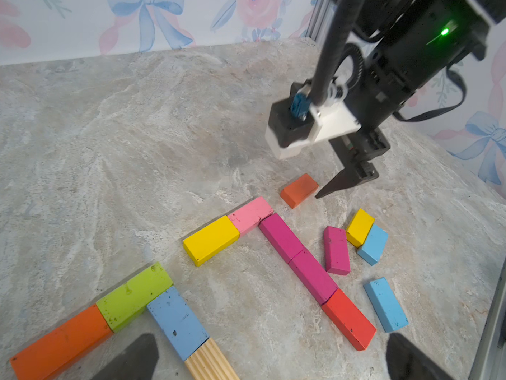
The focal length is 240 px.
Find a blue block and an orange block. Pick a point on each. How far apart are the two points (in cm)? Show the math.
Blue block: pixel (185, 332), depth ≈ 22.6 cm
Orange block: pixel (49, 356), depth ≈ 19.1 cm
Offset in the image plane ≈ 9.6 cm
Depth offset = 22.6 - 19.1 = 3.5 cm
Straight-line distance = √(offset in the image plane² + depth offset²) = √(9.6² + 3.5²) = 10.2 cm
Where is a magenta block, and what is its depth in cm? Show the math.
Pixel: (333, 235)
Edges: (335, 227), (338, 274)
Span in pixels = √((338 - 335)² + (274 - 227)²) = 47 px
Actual span ≈ 6.1 cm
Depth = focal length · actual span / span in pixels = 240 · 6.1 / 47 = 31.1 cm
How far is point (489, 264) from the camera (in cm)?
41.8
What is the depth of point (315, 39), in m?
0.76
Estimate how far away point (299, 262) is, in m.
0.30
